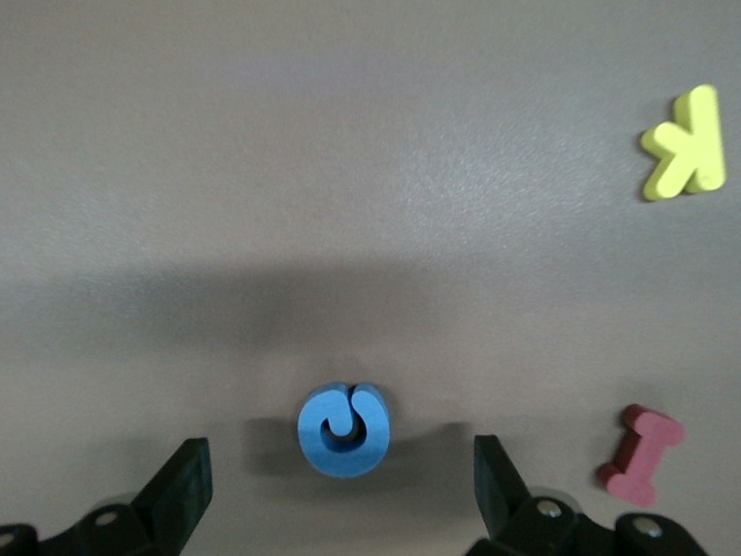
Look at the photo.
Swinging the camera left or right would put the red letter at (639, 453) closer to the centre of view. Which is it? right
Is the red letter at (639, 453) closer to the image's left edge than to its right edge? no
